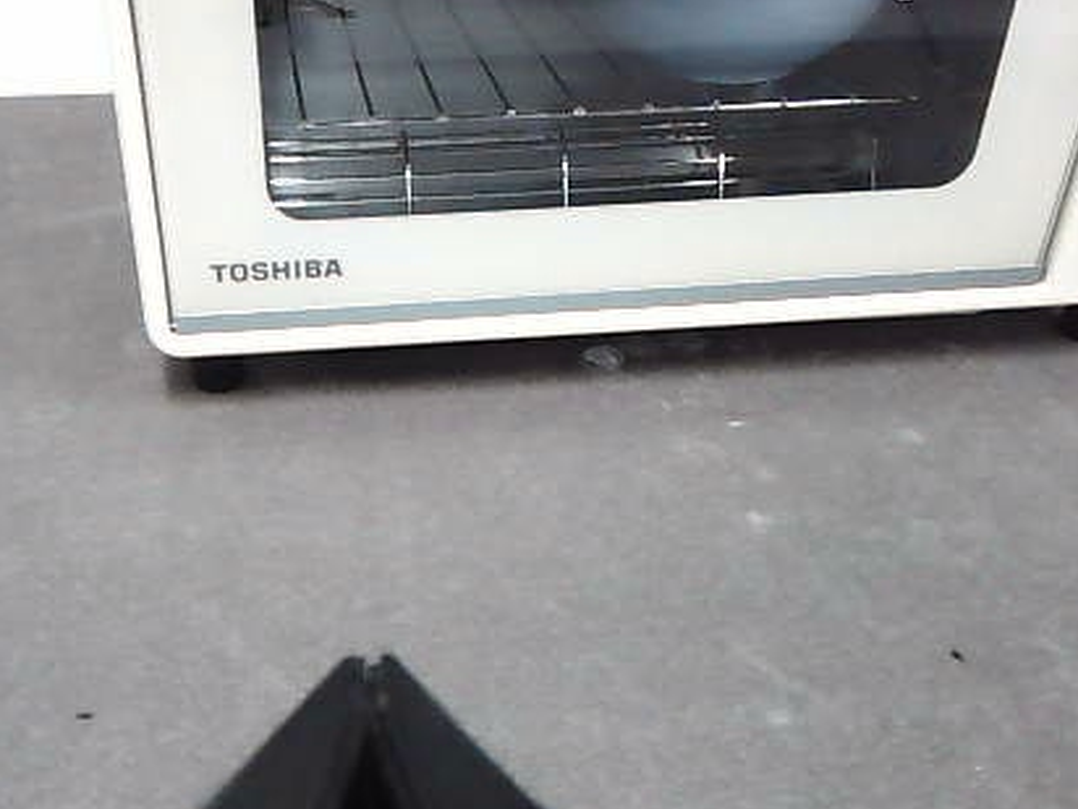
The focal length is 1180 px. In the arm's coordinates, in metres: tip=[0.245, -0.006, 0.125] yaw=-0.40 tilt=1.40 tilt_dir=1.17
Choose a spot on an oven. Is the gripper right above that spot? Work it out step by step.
Oven: pixel (561, 297)
Spot straight below the gripper: below the image
Offset right in the image ≈ 0.060 m
Offset up in the image ≈ 0.262 m
Image right, in the arm's axes = (cos(yaw), sin(yaw)) = (cos(-0.40), sin(-0.40)) = (0.921, -0.389)
Image up, in the arm's axes = (-sin(yaw), cos(yaw)) = (0.389, 0.921)
Move = offset right * image right + offset up * image up = 0.060 * (0.921, -0.389) + 0.262 * (0.389, 0.921) = (0.157, 0.218) m
Target = tip + move = (0.245, -0.006) + (0.157, 0.218) = (0.402, 0.212) m
Length of the move = sqrt(0.157^2 + 0.218^2) = 0.269 m
Lined up (within 0.02 m)? 0.269 >= 0.02, so no
